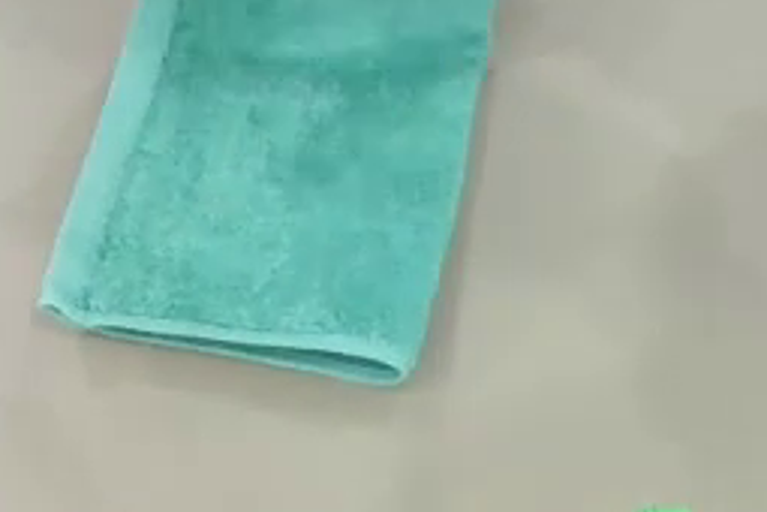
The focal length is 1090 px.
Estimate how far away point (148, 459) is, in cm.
44.5
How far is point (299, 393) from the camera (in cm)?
45.9
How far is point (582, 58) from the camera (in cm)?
54.6
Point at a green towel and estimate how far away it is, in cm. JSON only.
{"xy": [275, 167], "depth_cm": 50.8}
